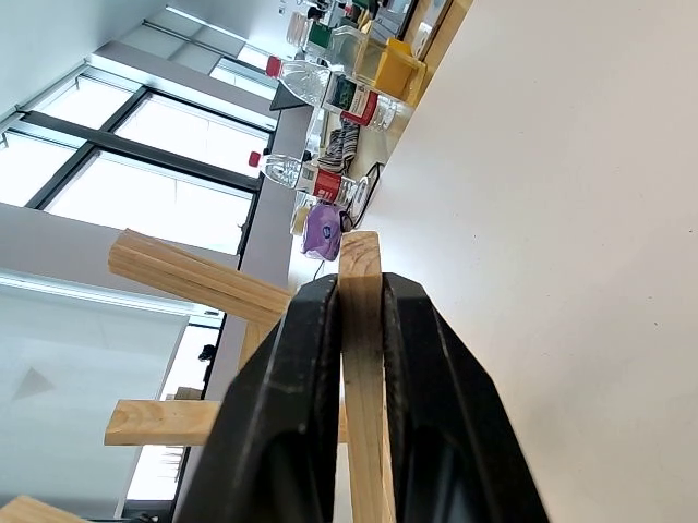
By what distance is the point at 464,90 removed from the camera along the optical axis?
0.34m

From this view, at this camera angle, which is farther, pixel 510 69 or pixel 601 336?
pixel 510 69

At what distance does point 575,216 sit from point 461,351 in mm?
167

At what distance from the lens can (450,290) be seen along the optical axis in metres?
0.28

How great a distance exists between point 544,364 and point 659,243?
0.08 meters

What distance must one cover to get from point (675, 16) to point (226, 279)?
280mm

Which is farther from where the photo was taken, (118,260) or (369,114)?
(369,114)

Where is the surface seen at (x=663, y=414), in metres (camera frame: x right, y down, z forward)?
(0.120, 0.057, 0.128)

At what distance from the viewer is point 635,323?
0.15 metres

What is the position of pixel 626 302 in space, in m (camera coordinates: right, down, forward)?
(0.123, 0.015, 0.152)

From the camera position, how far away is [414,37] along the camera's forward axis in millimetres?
588

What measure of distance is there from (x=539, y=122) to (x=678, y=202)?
0.12m

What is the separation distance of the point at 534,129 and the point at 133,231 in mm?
275

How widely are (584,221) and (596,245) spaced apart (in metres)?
0.02

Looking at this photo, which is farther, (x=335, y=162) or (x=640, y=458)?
(x=335, y=162)

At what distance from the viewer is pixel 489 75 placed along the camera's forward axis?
0.30 m

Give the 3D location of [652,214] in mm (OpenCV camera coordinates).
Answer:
(134, -25, 150)

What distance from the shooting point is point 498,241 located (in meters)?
0.24

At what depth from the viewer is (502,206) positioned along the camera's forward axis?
0.813ft

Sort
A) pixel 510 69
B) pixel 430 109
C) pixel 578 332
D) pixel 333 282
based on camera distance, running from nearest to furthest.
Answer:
pixel 333 282 → pixel 578 332 → pixel 510 69 → pixel 430 109

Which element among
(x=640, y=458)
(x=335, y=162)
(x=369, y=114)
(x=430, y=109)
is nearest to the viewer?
(x=640, y=458)

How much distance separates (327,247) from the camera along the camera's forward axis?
2.417 ft

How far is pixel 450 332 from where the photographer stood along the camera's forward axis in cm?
6.9
